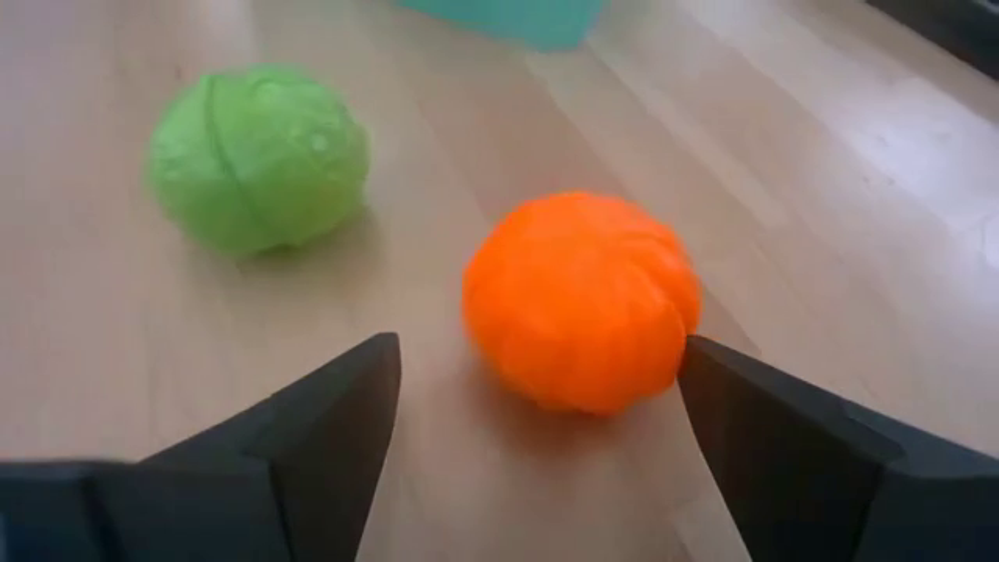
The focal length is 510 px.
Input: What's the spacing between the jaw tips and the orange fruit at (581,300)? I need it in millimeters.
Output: approx. 19 mm
